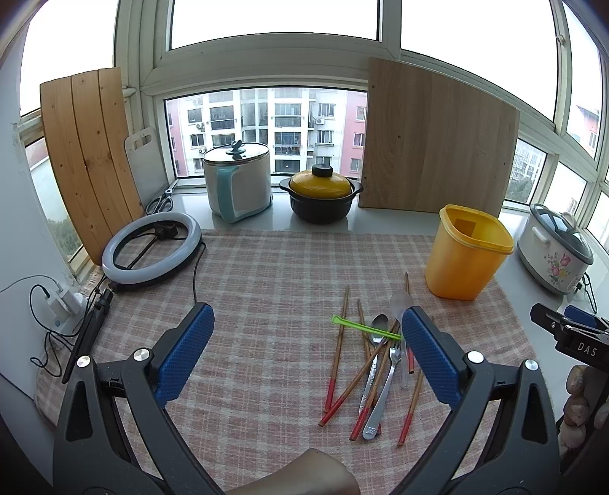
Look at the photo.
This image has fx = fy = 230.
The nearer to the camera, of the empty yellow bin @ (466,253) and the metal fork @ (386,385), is the metal fork.
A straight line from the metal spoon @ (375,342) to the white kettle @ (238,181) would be 16.3 inches long.
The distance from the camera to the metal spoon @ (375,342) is 12.2 inches.
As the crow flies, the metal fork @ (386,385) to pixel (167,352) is 11.2 inches.
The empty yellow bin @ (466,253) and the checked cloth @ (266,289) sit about 13.2 inches from each other.
